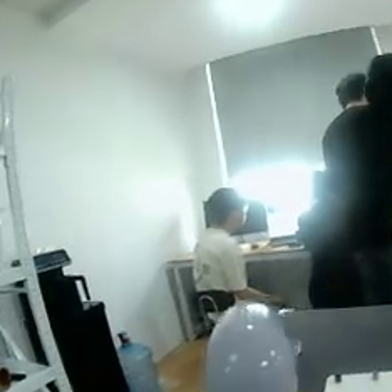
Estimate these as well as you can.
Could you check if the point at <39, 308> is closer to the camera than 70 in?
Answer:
Yes
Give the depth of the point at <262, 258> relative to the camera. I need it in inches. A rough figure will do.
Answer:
94 in
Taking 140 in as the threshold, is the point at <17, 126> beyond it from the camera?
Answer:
No
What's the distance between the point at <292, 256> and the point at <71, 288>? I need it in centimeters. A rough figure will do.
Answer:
143 cm
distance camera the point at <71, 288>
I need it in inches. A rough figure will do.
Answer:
65 in
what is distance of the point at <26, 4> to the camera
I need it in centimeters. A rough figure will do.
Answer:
187 cm
